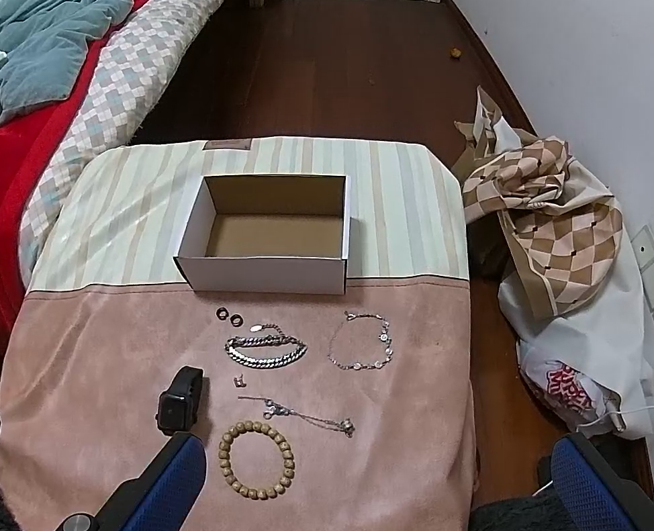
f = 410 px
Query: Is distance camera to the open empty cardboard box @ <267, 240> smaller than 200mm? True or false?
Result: false
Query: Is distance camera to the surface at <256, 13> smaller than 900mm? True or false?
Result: false
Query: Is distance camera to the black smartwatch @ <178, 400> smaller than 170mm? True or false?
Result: false
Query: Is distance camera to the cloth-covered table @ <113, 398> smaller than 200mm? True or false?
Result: false
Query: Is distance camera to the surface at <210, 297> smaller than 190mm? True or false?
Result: false
